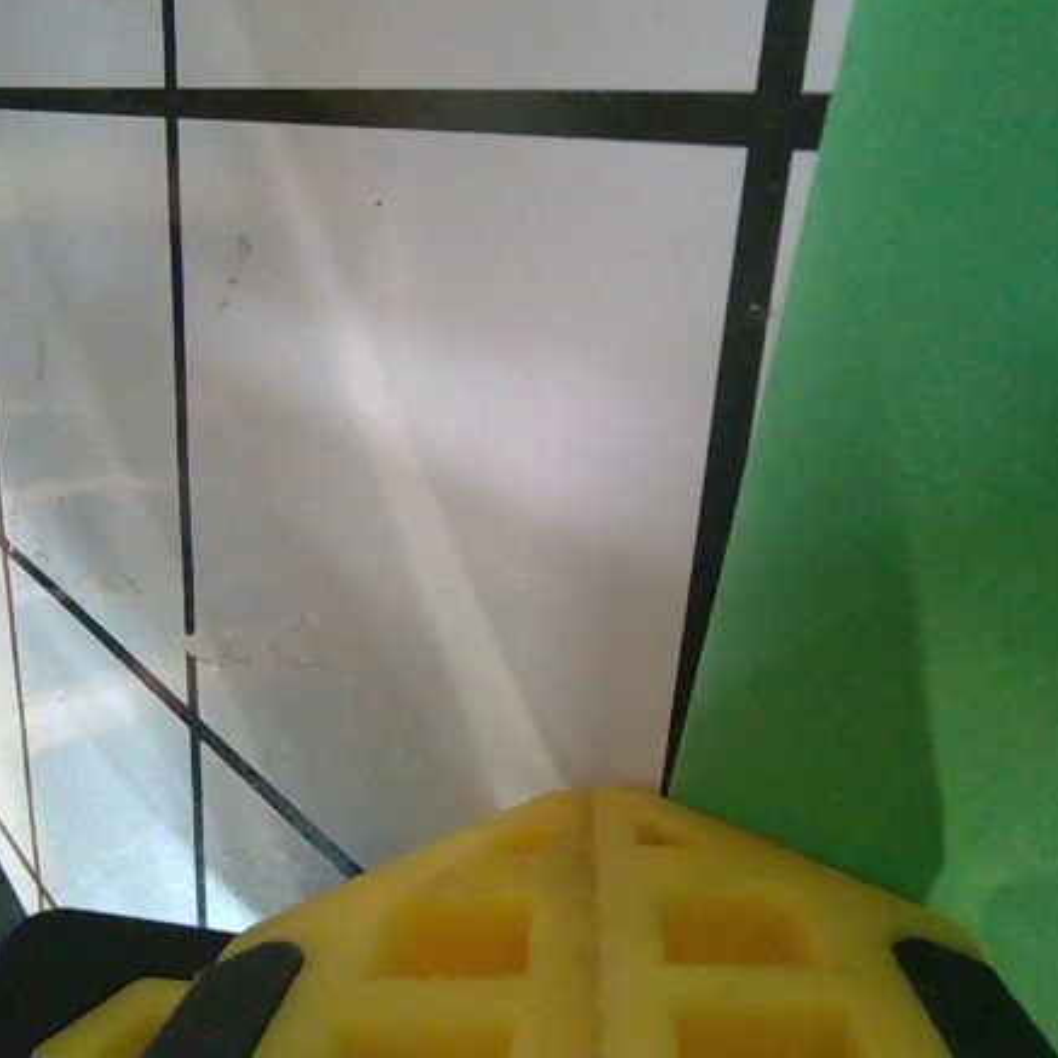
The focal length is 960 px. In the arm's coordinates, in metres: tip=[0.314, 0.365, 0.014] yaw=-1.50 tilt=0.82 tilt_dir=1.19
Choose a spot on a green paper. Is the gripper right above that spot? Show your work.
Green paper: pixel (1025, 659)
Where the gripper would land: (611, 829)
Offset right in the picture ≈ 0.039 m
Offset up in the picture ≈ 0.026 m
Picture right, in the arm's axes = (cos(yaw), sin(yaw)) = (cos(-1.50), sin(-1.50)) = (0.071, -0.997)
Picture up, in the arm's axes = (-sin(yaw), cos(yaw)) = (0.997, 0.071)
Move = offset right * picture right + offset up * picture up = 0.039 * (0.071, -0.997) + 0.026 * (0.997, 0.071) = (0.029, -0.037) m
New position = tip + move = (0.314, 0.365) + (0.029, -0.037) = (0.343, 0.328) m
Distance to move = sqrt(0.029^2 + (-0.037)^2) = 0.047 m
Lined up (within 0.02 m)? 0.047 >= 0.02, so no
